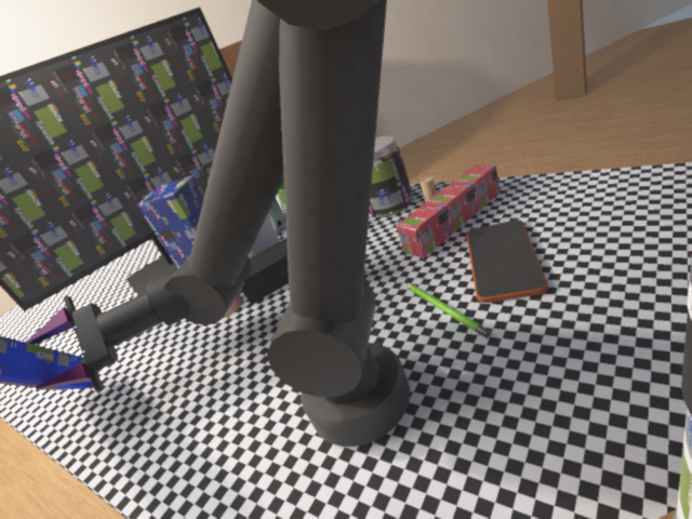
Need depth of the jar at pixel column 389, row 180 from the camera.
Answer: That's 714 mm.
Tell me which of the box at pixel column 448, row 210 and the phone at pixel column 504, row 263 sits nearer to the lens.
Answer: The phone is the nearer one.
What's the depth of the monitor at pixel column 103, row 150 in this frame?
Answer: The monitor at pixel column 103, row 150 sits about 760 mm away.
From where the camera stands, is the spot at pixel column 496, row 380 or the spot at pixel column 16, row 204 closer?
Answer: That would be the spot at pixel column 496, row 380.
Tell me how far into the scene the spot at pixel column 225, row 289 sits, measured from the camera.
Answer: Around 518 mm.
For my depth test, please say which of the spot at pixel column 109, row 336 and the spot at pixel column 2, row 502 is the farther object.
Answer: The spot at pixel column 2, row 502 is the farther one.
